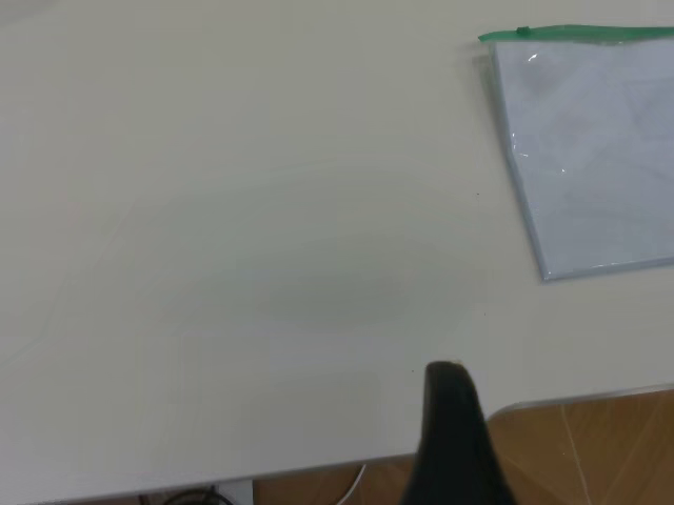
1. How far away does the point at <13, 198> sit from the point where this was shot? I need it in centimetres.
Roughly 54.5 cm
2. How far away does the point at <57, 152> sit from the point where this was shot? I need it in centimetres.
Roughly 56.3 cm
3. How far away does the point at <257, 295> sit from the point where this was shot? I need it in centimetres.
Roughly 50.6 cm
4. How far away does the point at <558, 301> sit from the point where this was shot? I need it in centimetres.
Roughly 50.1 cm
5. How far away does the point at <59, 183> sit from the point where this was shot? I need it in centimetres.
Roughly 55.0 cm
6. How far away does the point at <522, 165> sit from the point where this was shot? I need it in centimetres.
Roughly 54.7 cm
